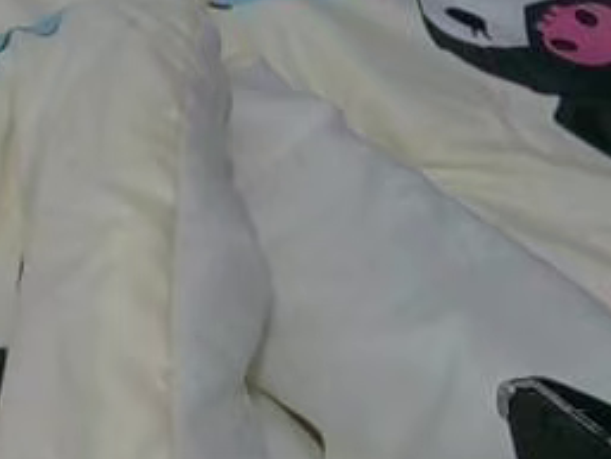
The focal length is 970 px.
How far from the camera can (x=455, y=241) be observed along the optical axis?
0.327 m

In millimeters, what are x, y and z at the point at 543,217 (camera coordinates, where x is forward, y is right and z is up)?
(400, 92, 5)

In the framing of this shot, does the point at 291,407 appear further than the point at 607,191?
No

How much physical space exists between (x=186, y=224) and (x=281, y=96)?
0.118 meters

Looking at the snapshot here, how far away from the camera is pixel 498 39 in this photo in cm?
46.2

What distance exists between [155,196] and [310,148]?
85 mm

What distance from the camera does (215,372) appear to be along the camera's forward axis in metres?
0.271

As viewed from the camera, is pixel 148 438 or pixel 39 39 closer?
pixel 148 438

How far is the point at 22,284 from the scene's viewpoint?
28.9 centimetres

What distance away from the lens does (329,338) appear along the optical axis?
306mm

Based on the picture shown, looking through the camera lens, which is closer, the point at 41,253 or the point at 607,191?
the point at 41,253

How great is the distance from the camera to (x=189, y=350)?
0.881ft

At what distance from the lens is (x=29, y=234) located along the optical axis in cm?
30.4

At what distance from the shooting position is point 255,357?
0.311 m

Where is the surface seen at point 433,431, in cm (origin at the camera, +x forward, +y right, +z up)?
(28.3, 3.5, -5.7)

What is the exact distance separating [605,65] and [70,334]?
0.948 feet

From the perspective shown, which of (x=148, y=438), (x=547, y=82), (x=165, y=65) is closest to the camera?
(x=148, y=438)

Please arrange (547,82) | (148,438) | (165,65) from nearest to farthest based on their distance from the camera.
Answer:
(148,438) → (165,65) → (547,82)

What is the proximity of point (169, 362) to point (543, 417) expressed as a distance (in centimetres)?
16.4

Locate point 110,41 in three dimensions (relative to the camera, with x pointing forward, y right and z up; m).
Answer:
(0.342, -0.070, 0.067)

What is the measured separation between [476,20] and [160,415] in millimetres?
283

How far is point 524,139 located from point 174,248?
0.645ft

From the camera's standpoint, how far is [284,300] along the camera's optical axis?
1.038ft
